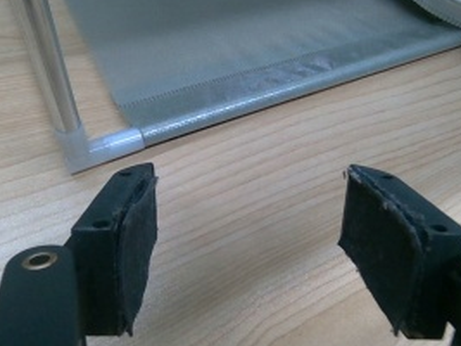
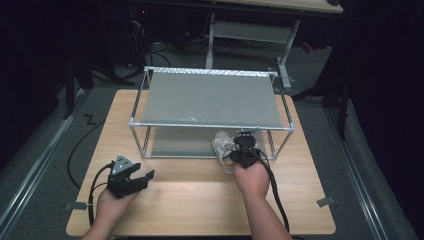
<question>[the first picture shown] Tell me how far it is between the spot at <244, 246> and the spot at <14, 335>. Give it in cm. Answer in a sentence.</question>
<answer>My estimate is 11.4 cm.</answer>
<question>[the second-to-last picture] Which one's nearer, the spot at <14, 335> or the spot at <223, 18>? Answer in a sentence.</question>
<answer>The closer one is the spot at <14, 335>.</answer>
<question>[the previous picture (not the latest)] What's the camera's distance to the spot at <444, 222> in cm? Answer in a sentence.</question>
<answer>It's roughly 7.6 cm from the lens.</answer>
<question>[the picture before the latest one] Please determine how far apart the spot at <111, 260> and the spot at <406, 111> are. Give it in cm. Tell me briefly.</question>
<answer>approx 20.4 cm</answer>
